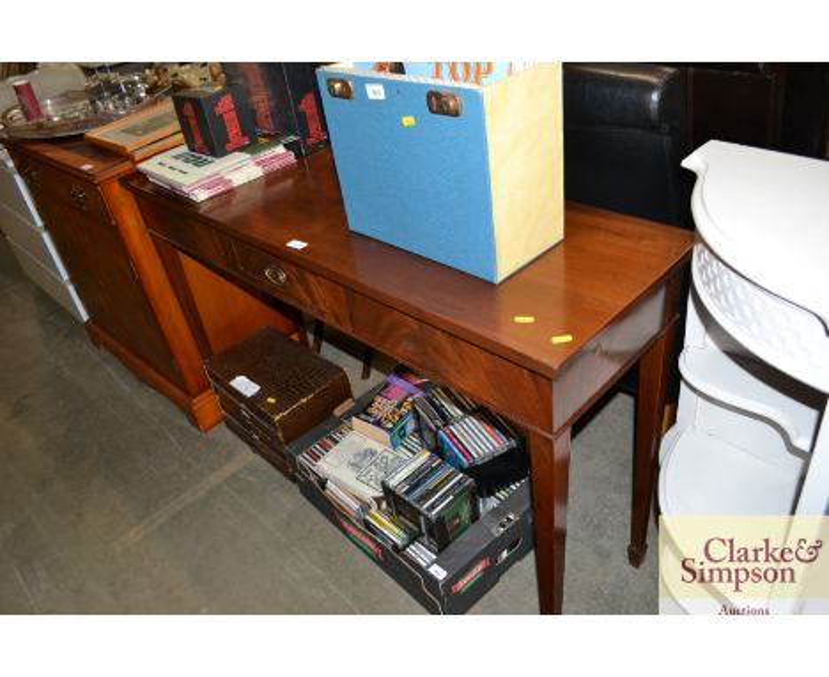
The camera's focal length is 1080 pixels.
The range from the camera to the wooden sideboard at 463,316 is 1.93 metres.
